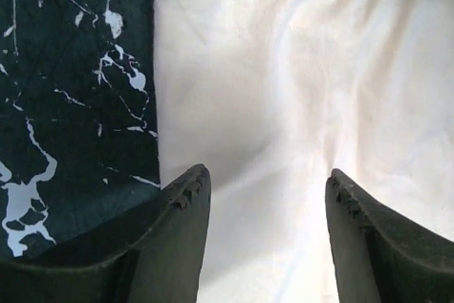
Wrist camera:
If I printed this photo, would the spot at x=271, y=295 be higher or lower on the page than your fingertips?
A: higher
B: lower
B
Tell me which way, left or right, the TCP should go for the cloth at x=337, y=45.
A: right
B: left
A
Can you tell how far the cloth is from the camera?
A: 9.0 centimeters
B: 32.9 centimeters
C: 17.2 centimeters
C
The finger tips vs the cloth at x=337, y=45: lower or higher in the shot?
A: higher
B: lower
B
